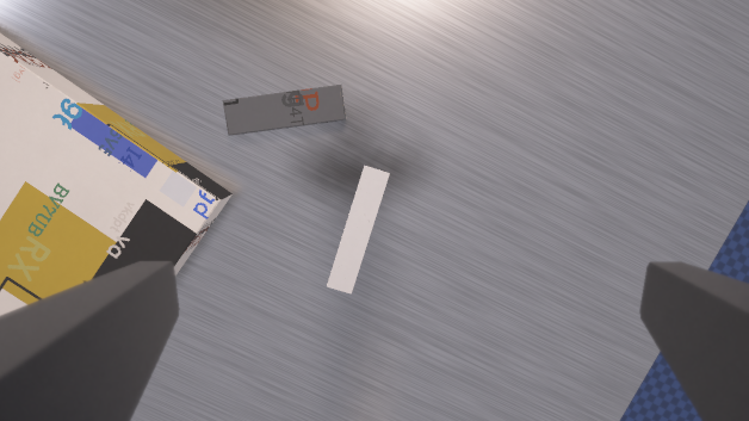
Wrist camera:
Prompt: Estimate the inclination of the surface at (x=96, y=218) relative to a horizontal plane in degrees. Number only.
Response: 0

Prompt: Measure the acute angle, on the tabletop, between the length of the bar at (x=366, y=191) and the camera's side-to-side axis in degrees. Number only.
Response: 72

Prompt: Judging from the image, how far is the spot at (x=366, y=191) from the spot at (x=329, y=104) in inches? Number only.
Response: 2.4

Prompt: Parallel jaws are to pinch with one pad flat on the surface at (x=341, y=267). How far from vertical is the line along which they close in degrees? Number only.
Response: 0

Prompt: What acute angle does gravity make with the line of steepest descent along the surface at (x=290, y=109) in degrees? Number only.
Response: 90

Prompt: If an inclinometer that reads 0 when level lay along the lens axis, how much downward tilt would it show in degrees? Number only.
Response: 81

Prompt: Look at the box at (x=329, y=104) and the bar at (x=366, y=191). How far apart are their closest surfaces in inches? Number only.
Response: 1.2

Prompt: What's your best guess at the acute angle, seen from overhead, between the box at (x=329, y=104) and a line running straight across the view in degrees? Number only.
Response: 8

